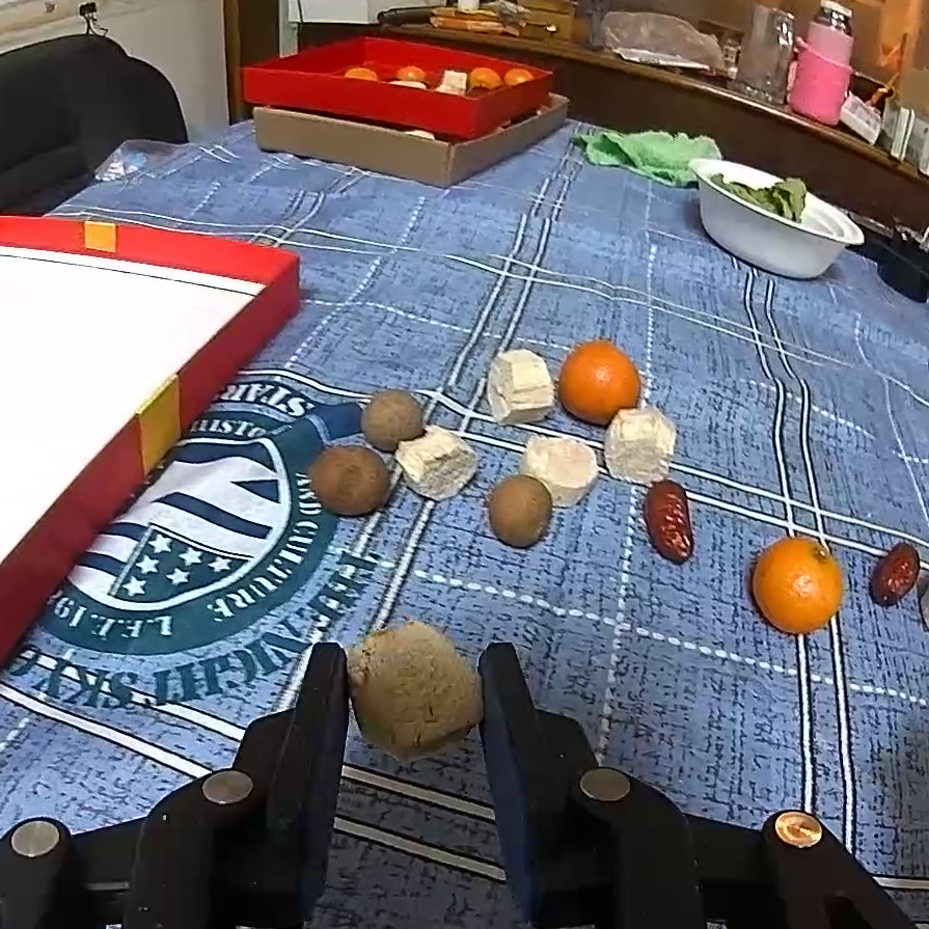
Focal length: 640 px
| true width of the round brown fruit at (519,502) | 2.1 cm |
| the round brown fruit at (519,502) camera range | 20.1 cm |
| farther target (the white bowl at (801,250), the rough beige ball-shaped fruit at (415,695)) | the white bowl |
